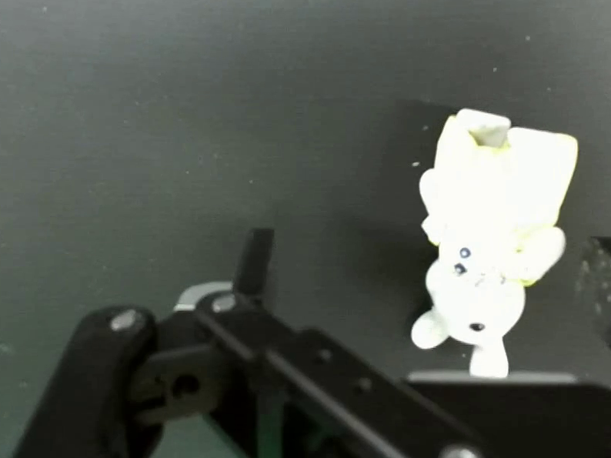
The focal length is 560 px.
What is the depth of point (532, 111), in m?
0.183
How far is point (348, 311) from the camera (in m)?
0.223
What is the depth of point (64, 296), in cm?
23.2
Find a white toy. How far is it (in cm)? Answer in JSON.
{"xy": [496, 181], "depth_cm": 16.8}
